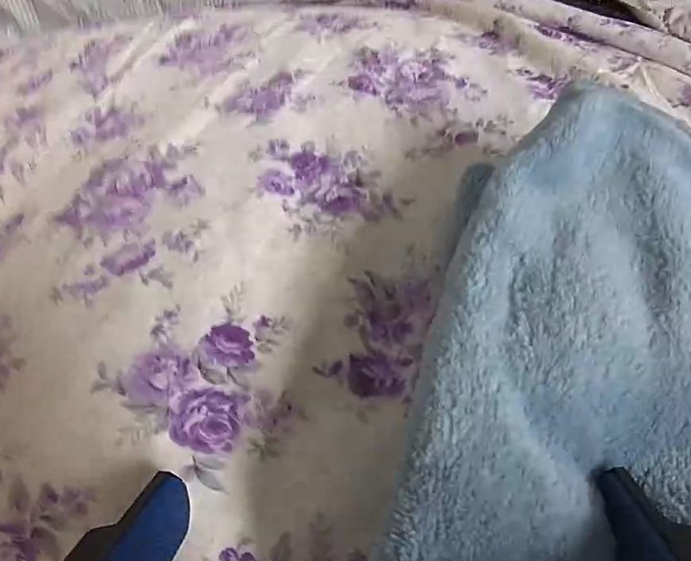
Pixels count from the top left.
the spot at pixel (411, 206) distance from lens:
19.7 cm
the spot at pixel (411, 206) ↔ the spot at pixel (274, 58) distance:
15.2 cm
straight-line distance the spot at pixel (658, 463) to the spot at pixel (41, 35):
72.0 cm
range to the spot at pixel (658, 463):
8.6 cm
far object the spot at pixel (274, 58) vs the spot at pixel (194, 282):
The spot at pixel (274, 58)
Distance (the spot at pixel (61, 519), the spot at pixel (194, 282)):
8.9 cm
